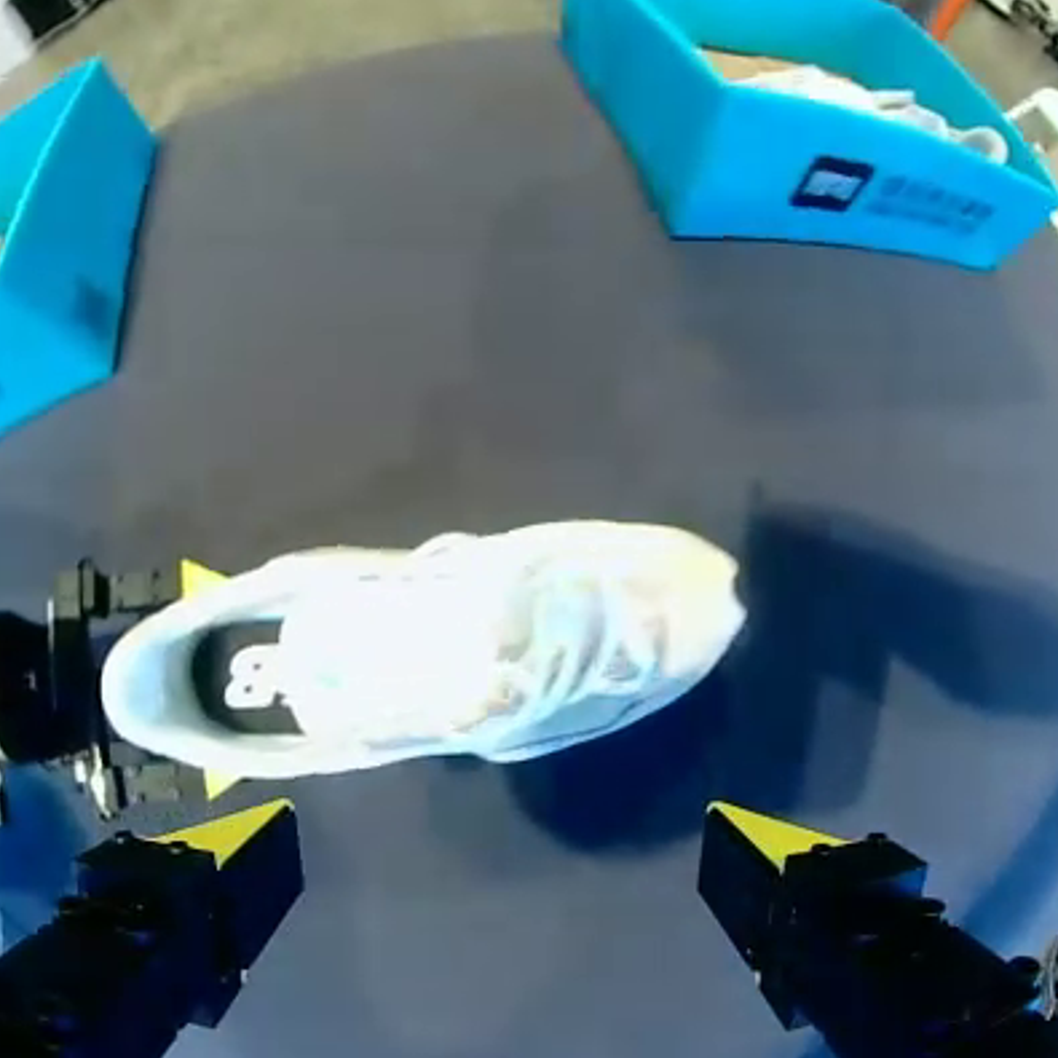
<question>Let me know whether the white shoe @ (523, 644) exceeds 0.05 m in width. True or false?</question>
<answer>true</answer>
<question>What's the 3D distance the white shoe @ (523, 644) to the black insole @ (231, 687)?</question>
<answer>~0.153 m</answer>
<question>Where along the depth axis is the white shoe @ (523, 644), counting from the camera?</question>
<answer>~0.205 m</answer>
